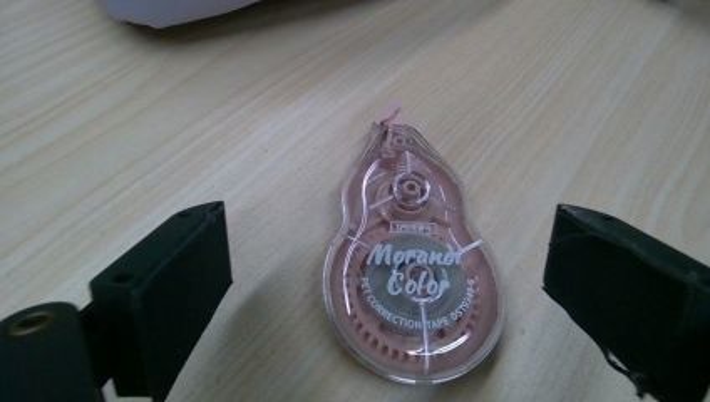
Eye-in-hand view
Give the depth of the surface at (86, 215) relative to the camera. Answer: 117 millimetres
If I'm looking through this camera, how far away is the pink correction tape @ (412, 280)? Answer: 102 millimetres
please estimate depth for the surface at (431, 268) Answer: 104 millimetres
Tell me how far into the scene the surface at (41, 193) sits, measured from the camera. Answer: 120 millimetres
